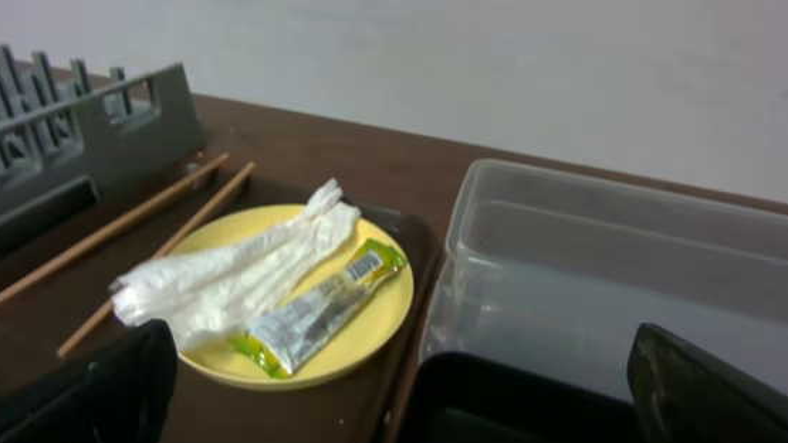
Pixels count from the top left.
(1) Gripper needs to go left or right to reach the thin wooden chopstick located at (178, 190)?
Solution: My answer: left.
(2) How far is the yellow plate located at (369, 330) from the end of the gripper fingers?
Solution: 237mm in a straight line.
(3) Teleop check — nudging the hand 170mm forward, would it still be short of the thin wooden chopstick located at (178, 190)? True or false?
Solution: true
